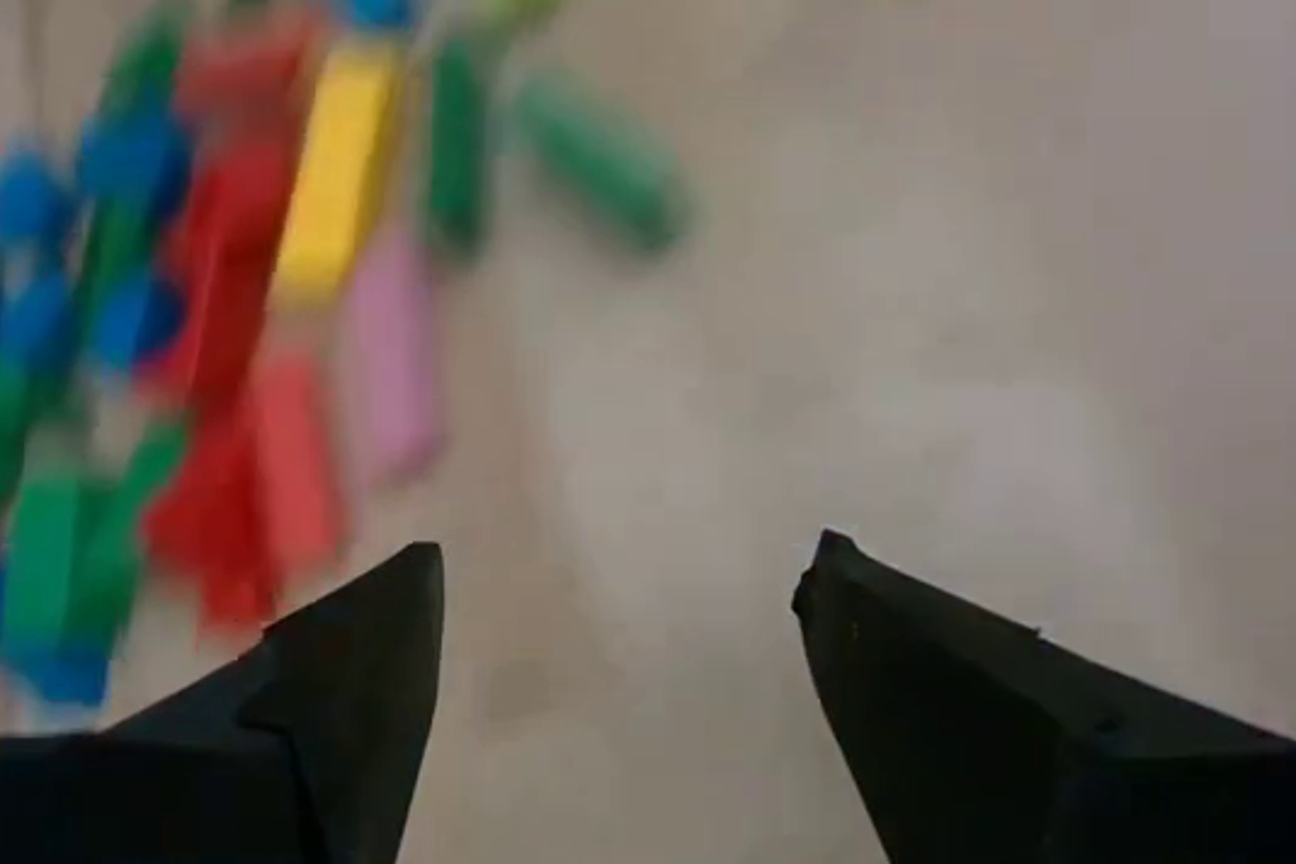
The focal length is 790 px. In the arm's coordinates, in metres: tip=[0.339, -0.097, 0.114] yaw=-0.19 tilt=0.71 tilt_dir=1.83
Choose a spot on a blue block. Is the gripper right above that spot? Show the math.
Blue block: at (141, 314)
Spot straight below the gripper: (739, 615)
Gap right in the picture ≈ -0.200 m
Gap up in the picture ≈ 0.108 m
Picture right, in the arm's axes = (cos(yaw), sin(yaw)) = (cos(-0.19), sin(-0.19)) = (0.982, -0.189)
Picture up, in the arm's axes = (-sin(yaw), cos(yaw)) = (0.189, 0.982)
Move = gap right × picture right + gap up × picture up = -0.200 × (0.982, -0.189) + 0.108 × (0.189, 0.982) = (-0.176, 0.144) m
New position = tip + move = (0.339, -0.097) + (-0.176, 0.144) = (0.163, 0.047) m
Distance to move = √((-0.176)² + 0.144²) = 0.227 m
Lined up (within 0.02 m)? 0.227 ≥ 0.02, so no
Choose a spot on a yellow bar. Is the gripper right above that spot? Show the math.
Yellow bar: at (345, 149)
Spot straight below the gripper: (739, 615)
Gap right in the picture ≈ -0.128 m
Gap up in the picture ≈ 0.167 m
Picture right, in the arm's axes = (cos(yaw), sin(yaw)) = (cos(-0.19), sin(-0.19)) = (0.982, -0.189)
Picture up, in the arm's axes = (-sin(yaw), cos(yaw)) = (0.189, 0.982)
Move = gap right × picture right + gap up × picture up = -0.128 × (0.982, -0.189) + 0.167 × (0.189, 0.982) = (-0.094, 0.188) m
New position = tip + move = (0.339, -0.097) + (-0.094, 0.188) = (0.245, 0.091) m
Distance to move = √((-0.094)² + 0.188²) = 0.210 m
Lined up (within 0.02 m)? 0.210 ≥ 0.02, so no
